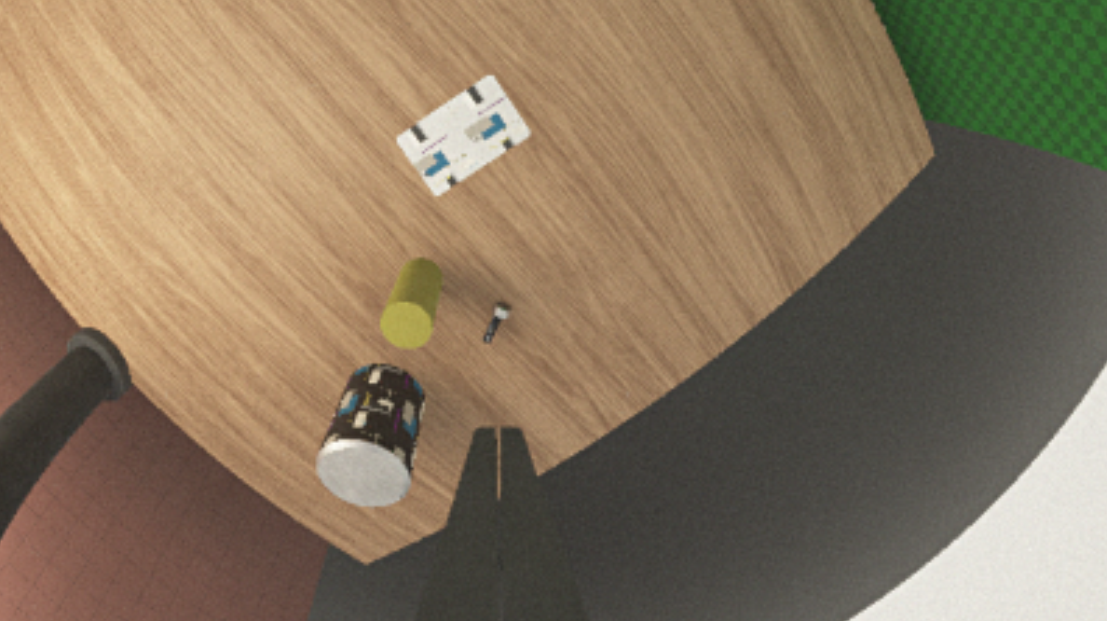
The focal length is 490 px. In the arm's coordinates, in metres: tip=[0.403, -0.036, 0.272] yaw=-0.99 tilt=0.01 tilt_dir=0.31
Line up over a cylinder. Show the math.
Cylinder: at (412, 303)
Where the gripper would land: (493, 188)
Error right in the picture ≈ -0.055 m
Error up in the picture ≈ -0.056 m
Picture right, in the arm's axes = (cos(yaw), sin(yaw)) = (cos(-0.99), sin(-0.99)) = (0.549, -0.836)
Picture up, in the arm's axes = (-sin(yaw), cos(yaw)) = (0.836, 0.549)
Move = error right · picture right + error up · picture up = -0.055 · (0.549, -0.836) + (-0.056) · (0.836, 0.549) = (-0.077, 0.015) m
Target = tip + move = (0.403, -0.036) + (-0.077, 0.015) = (0.326, -0.021) m
Distance to move = √((-0.077)² + 0.015²) = 0.078 m
Lined up already (within 0.02 m)? 0.078 ≥ 0.02, so no
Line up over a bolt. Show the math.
Bolt: at (496, 320)
Where the gripper would land: (493, 188)
Error right in the picture ≈ 0.000 m
Error up in the picture ≈ -0.106 m
Picture right, in the arm's axes = (cos(yaw), sin(yaw)) = (cos(-0.99), sin(-0.99)) = (0.549, -0.836)
Picture up, in the arm's axes = (-sin(yaw), cos(yaw)) = (0.836, 0.549)
Move = error right · picture right + error up · picture up = 0.000 · (0.549, -0.836) + (-0.106) · (0.836, 0.549) = (-0.089, -0.058) m
Target = tip + move = (0.403, -0.036) + (-0.089, -0.058) = (0.314, -0.094) m
Distance to move = √((-0.089)² + (-0.058)²) = 0.106 m
Lined up already (within 0.02 m)? 0.106 ≥ 0.02, so no
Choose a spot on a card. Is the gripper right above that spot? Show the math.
Card: at (462, 135)
Where the gripper would land: (493, 188)
Error right in the picture ≈ -0.022 m
Error up in the picture ≈ 0.041 m
Picture right, in the arm's axes = (cos(yaw), sin(yaw)) = (cos(-0.99), sin(-0.99)) = (0.549, -0.836)
Picture up, in the arm's axes = (-sin(yaw), cos(yaw)) = (0.836, 0.549)
Move = error right · picture right + error up · picture up = -0.022 · (0.549, -0.836) + 0.041 · (0.836, 0.549) = (0.022, 0.041) m
Target = tip + move = (0.403, -0.036) + (0.022, 0.041) = (0.425, 0.005) m
Distance to move = √(0.022² + 0.041²) = 0.047 m
Lined up (within 0.02 m)? 0.047 ≥ 0.02, so no
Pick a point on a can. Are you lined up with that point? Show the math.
Can: at (373, 437)
Where the gripper would land: (493, 188)
Error right in the picture ≈ -0.091 m
Error up in the picture ≈ -0.155 m
Picture right, in the arm's axes = (cos(yaw), sin(yaw)) = (cos(-0.99), sin(-0.99)) = (0.549, -0.836)
Picture up, in the arm's axes = (-sin(yaw), cos(yaw)) = (0.836, 0.549)
Move = error right · picture right + error up · picture up = -0.091 · (0.549, -0.836) + (-0.155) · (0.836, 0.549) = (-0.180, -0.009) m
Target = tip + move = (0.403, -0.036) + (-0.180, -0.009) = (0.223, -0.045) m
Distance to move = √((-0.180)² + (-0.009)²) = 0.180 m
Lined up (within 0.02 m)? 0.180 ≥ 0.02, so no
